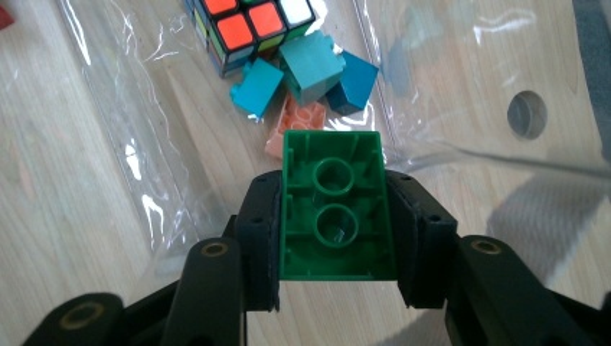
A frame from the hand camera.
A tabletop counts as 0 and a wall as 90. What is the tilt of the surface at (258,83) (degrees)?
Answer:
4
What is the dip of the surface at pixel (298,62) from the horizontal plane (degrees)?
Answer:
9
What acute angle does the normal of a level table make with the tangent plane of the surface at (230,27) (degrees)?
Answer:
89
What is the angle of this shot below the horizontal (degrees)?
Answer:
73
